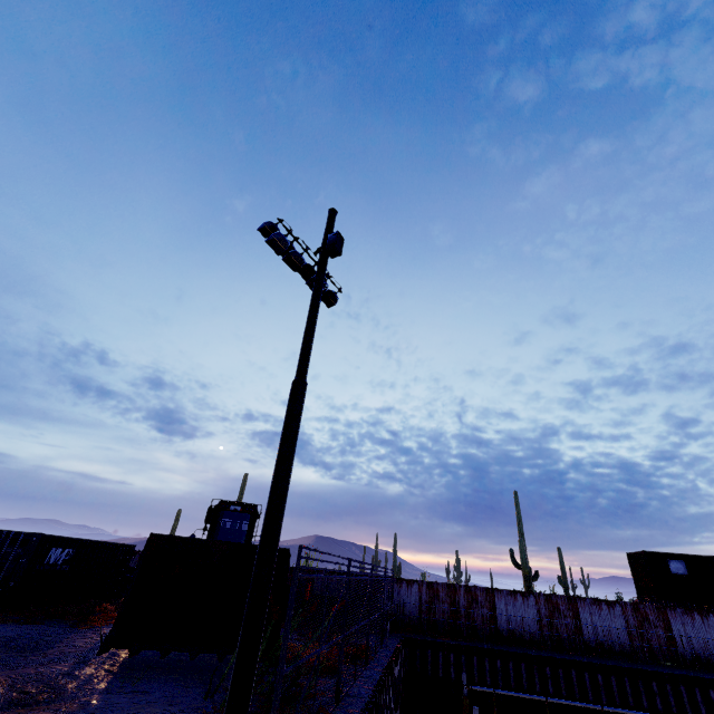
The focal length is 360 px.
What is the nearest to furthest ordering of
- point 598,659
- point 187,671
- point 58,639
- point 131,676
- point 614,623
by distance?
1. point 131,676
2. point 187,671
3. point 58,639
4. point 598,659
5. point 614,623

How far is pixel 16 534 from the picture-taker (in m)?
13.7

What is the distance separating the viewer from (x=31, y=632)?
10.7m

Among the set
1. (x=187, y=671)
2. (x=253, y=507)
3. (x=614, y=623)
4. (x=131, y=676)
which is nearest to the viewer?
(x=131, y=676)

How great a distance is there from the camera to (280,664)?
4.80m

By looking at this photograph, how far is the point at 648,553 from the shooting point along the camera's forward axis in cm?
2272

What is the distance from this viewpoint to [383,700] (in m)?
9.36

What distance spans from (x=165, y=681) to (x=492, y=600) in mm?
16955

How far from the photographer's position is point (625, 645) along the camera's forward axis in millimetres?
17125

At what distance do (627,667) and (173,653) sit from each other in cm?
1799

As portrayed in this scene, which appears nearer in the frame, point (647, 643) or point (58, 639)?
point (58, 639)

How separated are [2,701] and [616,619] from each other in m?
23.3

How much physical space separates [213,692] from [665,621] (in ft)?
70.3

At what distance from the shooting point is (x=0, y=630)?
10.4 metres

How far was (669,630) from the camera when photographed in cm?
1711

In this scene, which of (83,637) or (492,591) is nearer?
(83,637)

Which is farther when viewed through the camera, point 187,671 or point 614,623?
point 614,623

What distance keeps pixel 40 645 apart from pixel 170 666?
4267 mm

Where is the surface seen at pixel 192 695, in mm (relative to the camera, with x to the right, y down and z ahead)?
(-3270, 6728, 7094)

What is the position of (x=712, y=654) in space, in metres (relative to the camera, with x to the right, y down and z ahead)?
(14.89, 12.46, 14.96)

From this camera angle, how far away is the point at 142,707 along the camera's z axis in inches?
248

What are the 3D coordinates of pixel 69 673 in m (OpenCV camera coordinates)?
(-6.00, 6.60, 7.45)

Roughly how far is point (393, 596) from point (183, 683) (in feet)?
42.5
